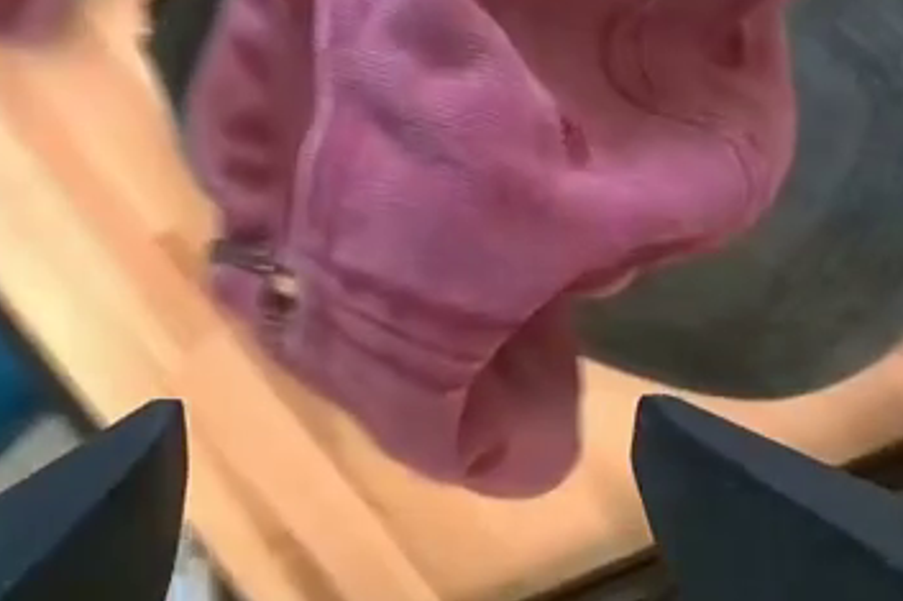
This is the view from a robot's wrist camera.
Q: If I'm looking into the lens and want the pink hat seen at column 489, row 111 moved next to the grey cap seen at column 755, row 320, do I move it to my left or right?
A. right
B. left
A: B.
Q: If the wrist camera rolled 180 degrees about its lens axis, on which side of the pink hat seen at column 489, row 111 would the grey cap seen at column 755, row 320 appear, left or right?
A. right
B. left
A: B.
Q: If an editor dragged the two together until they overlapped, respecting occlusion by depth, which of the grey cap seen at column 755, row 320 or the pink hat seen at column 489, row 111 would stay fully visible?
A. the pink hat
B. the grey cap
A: A.
